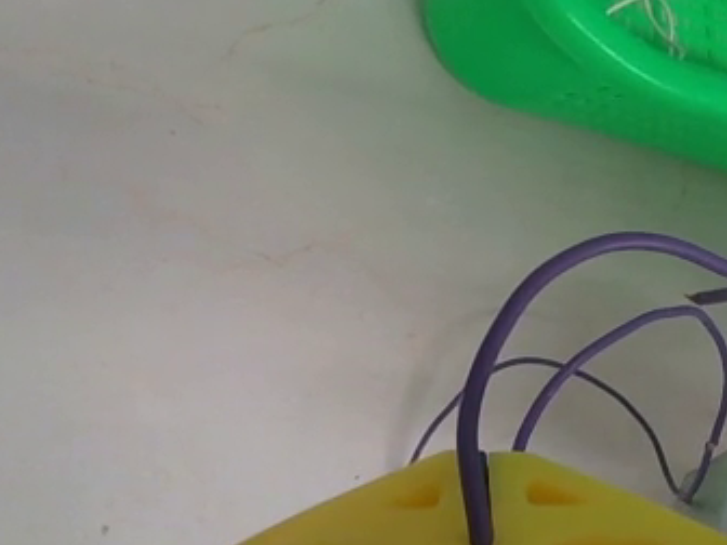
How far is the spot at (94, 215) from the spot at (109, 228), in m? Around 0.005 m, point to point.
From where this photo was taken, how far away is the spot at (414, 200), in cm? Roughly 28.1 cm.
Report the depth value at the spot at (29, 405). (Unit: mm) Roughly 223 mm.
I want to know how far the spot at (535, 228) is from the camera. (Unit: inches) The depth is 11.8 in.
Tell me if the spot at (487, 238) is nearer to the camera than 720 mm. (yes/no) Yes
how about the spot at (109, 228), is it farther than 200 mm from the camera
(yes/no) Yes
